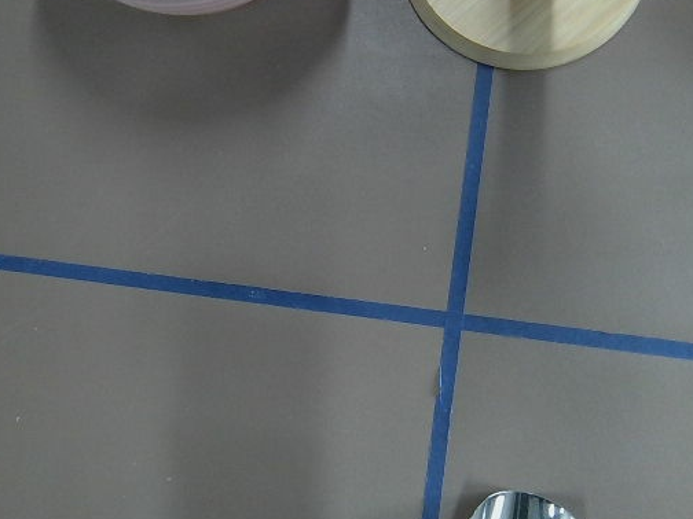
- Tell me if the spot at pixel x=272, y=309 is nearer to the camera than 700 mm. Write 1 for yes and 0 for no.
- 1
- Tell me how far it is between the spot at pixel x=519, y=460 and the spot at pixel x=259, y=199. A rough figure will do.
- 224 mm.
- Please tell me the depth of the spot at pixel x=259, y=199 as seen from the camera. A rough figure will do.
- 400 mm.
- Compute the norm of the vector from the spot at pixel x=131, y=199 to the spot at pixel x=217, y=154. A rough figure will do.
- 63 mm.
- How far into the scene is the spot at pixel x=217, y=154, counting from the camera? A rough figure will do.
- 403 mm.
